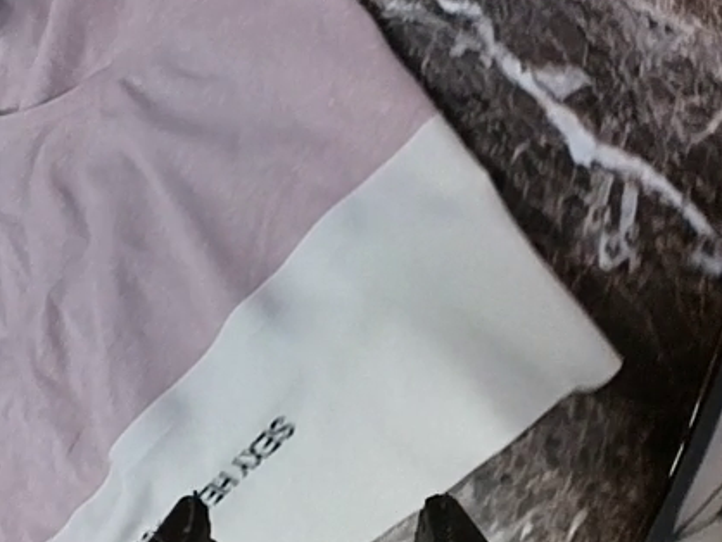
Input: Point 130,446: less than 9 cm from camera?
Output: no
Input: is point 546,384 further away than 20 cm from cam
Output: no
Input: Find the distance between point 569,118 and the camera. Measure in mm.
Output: about 134 mm
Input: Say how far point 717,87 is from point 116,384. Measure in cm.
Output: about 19.2 cm
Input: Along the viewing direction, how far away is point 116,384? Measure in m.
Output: about 0.177 m
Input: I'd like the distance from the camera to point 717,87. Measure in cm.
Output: about 12.2 cm
